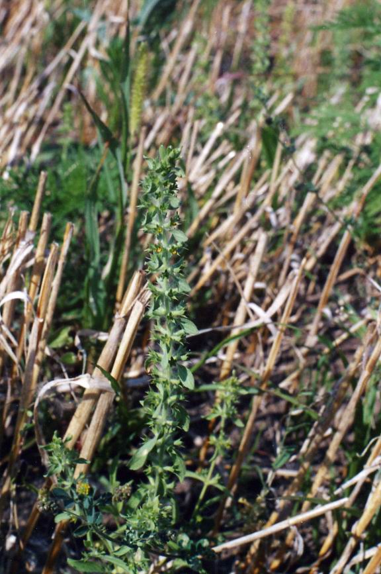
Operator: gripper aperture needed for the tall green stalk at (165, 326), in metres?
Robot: 0.022 metres
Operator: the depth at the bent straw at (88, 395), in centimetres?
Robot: 56.4 centimetres
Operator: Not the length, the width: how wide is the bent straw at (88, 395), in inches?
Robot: 0.3 inches
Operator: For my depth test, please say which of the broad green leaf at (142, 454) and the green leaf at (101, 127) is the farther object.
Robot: the green leaf
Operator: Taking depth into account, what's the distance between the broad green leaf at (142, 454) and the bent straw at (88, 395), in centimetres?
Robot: 6.6 centimetres
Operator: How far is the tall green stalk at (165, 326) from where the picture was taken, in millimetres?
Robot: 498 millimetres
